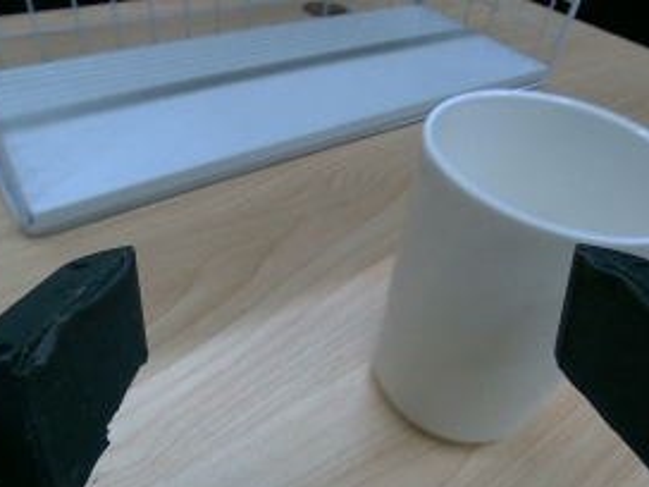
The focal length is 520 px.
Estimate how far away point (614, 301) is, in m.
0.084
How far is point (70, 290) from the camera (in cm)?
8.2
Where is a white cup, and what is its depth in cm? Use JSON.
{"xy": [547, 175], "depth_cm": 17.2}
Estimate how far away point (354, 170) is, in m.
0.306
